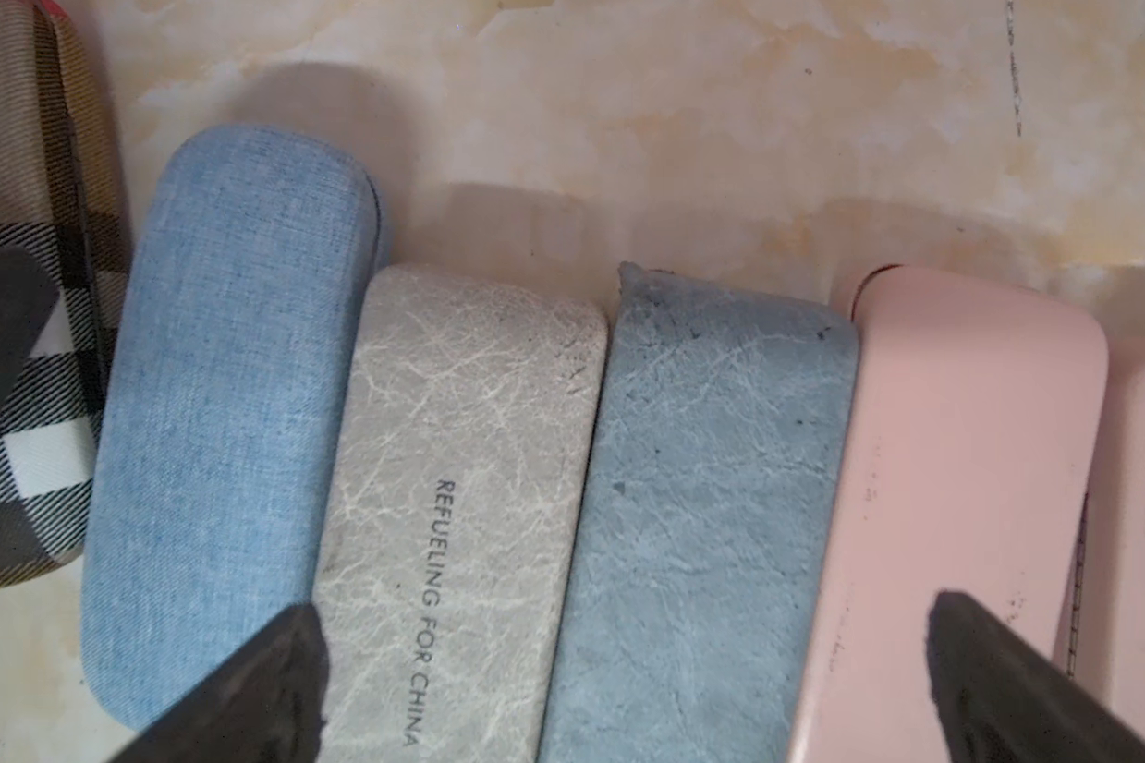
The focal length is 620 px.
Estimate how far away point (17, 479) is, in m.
0.165
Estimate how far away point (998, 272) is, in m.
0.204
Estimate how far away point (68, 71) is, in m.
0.186
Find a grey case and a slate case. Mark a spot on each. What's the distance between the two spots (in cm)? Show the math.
Grey case: pixel (468, 484), depth ~ 16.8 cm
Slate case: pixel (695, 521), depth ~ 16.9 cm
Offset in the image plane ~ 6.2 cm
Depth offset = 16.9 - 16.8 = 0.1 cm
Distance = sqrt(offset in the image plane**2 + depth offset**2) = sqrt(6.2**2 + 0.1**2) = 6.2 cm
